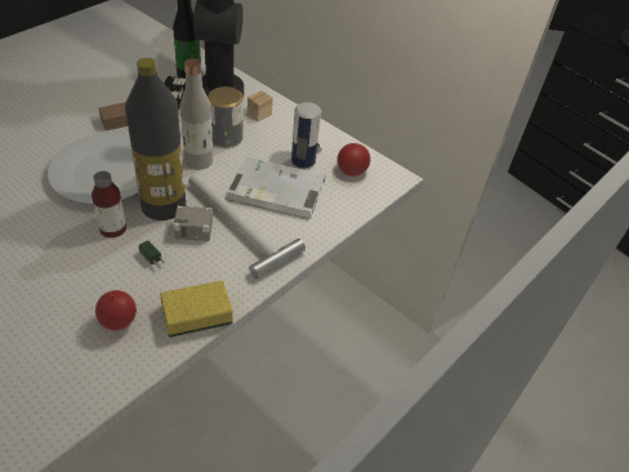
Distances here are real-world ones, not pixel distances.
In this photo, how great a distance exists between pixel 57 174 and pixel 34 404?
50.7 cm

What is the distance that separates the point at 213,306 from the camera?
1.00 m

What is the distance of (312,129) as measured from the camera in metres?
1.24

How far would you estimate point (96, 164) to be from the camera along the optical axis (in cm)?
126.5

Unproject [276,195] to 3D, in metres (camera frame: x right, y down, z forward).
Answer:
(-0.076, -0.080, 1.222)

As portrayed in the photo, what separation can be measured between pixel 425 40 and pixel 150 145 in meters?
0.82

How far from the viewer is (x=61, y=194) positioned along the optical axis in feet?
3.86

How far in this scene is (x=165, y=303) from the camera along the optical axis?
1.00 metres

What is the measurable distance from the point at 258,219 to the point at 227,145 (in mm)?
228

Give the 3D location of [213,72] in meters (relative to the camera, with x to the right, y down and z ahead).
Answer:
(-0.230, -0.368, 1.399)

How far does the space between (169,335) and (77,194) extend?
38.8cm

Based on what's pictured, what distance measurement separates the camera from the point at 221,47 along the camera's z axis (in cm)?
135.2

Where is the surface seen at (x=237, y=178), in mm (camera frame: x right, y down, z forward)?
(-156, -116, 1247)

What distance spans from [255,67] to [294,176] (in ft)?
2.99

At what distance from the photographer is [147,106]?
1002 millimetres

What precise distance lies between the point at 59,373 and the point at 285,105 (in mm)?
818

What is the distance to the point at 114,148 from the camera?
4.264 ft

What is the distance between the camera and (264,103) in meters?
1.40
